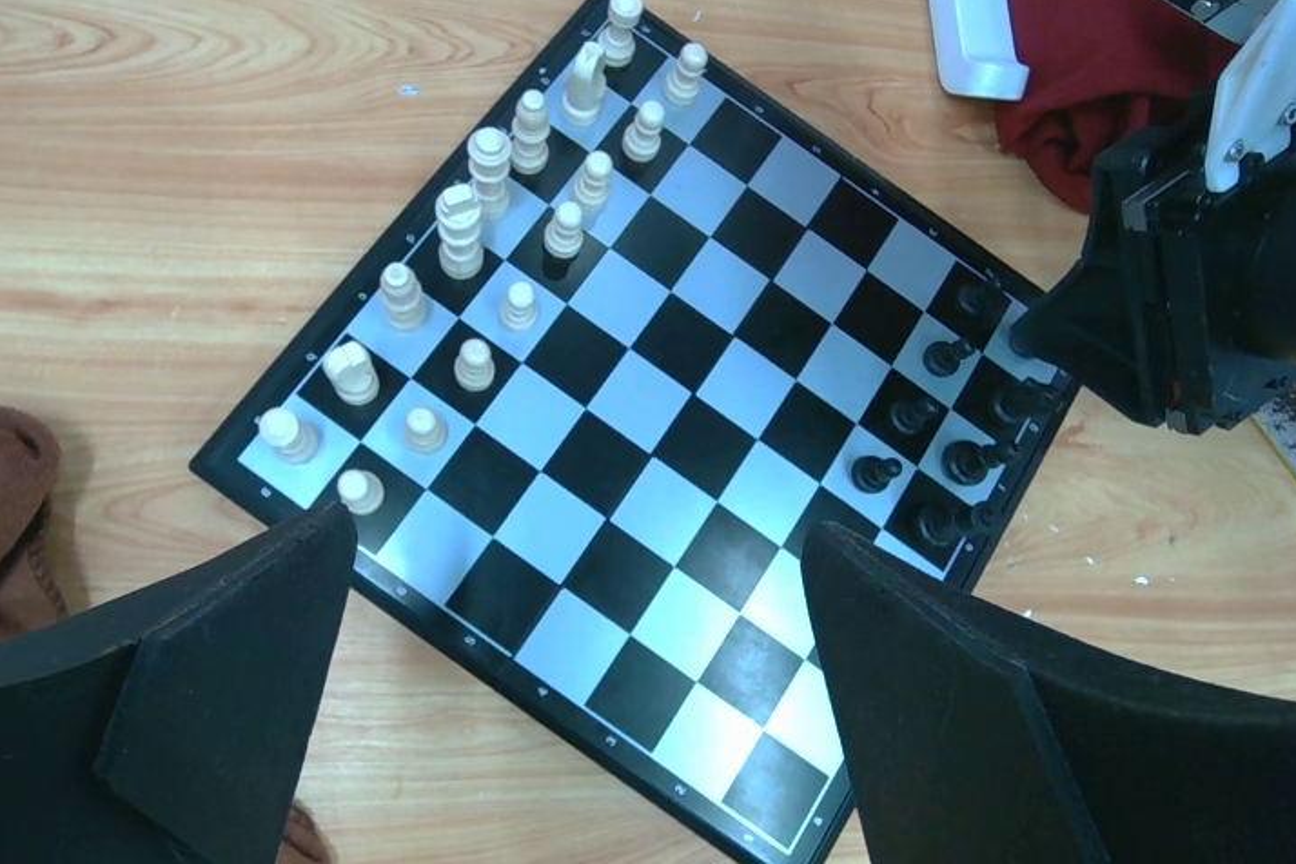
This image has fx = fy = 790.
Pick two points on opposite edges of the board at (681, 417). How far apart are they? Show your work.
True span ≈ 27.7 cm
Endpoints: (488, 685), (863, 166)
Span in pixels = √((863 − 488)² + (685 − 166)²) = 640 px
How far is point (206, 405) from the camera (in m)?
0.31
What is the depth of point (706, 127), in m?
0.35
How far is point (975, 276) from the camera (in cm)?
35.0
